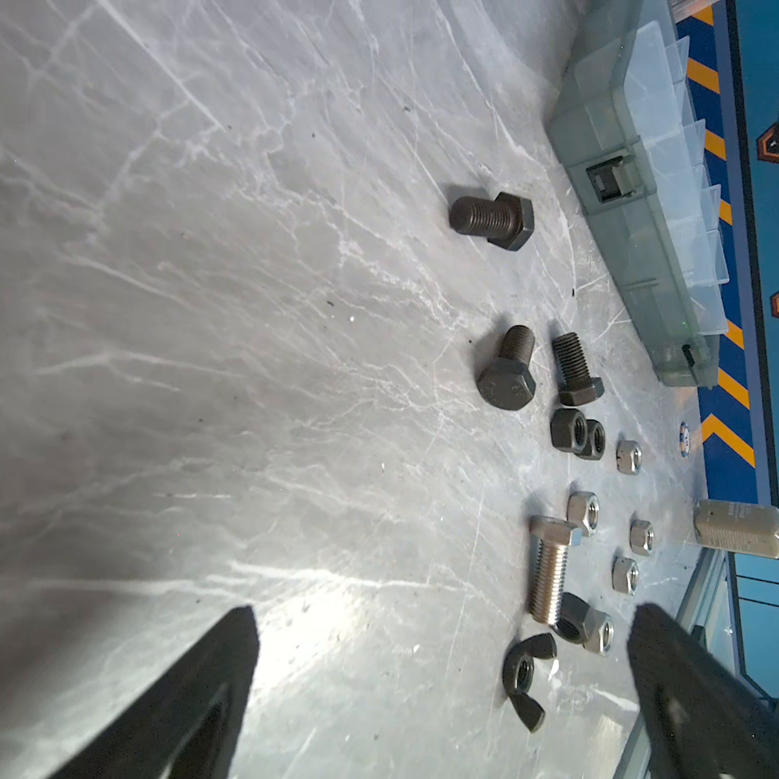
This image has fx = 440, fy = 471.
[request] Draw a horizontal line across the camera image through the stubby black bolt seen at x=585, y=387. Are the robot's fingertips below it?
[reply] Yes.
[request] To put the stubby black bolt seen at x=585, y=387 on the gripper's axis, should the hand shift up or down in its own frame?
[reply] It's down.
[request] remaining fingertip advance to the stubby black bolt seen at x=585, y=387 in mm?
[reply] 171mm in the pointing direction.
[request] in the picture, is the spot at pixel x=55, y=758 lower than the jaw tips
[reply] Yes.
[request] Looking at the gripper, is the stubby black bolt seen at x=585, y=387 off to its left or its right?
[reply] My answer: right.
